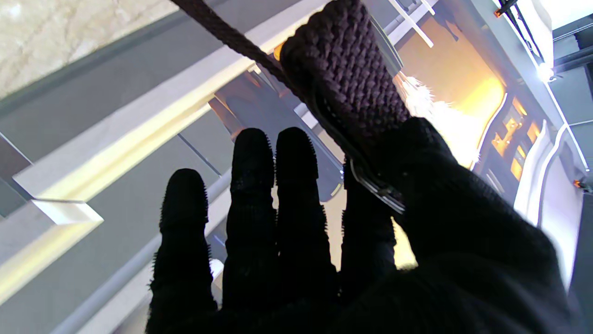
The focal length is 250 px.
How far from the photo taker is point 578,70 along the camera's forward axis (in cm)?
289.0

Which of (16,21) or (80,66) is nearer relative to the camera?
(16,21)

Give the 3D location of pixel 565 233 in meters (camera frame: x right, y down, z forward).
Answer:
(0.861, 0.212, 0.790)

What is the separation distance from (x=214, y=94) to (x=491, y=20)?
3.331ft

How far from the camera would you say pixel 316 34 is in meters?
0.074

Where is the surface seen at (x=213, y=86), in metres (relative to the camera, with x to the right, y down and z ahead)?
(-0.131, -0.128, 0.399)

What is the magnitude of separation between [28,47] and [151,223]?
230 mm

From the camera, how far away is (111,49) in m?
0.355

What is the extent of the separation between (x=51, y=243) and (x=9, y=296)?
0.192ft

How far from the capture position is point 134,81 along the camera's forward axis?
0.356 meters

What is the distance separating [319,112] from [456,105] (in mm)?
738

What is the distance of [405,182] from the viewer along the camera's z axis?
0.077m

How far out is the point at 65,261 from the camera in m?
0.280

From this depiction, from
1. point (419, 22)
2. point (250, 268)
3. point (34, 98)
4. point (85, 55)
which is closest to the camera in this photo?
point (250, 268)

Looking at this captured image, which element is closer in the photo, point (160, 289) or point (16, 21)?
point (160, 289)

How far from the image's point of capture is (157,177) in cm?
33.7

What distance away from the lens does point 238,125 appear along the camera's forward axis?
1.313 feet

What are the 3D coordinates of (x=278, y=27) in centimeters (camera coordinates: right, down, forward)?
(-3.4, -26.3, 47.4)

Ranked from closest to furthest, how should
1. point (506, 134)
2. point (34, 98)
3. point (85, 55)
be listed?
point (34, 98)
point (85, 55)
point (506, 134)

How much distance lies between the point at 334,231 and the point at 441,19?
716 millimetres

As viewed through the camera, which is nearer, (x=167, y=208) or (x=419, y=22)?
(x=167, y=208)

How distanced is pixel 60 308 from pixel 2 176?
0.160 m

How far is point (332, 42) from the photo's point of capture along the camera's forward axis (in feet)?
0.251
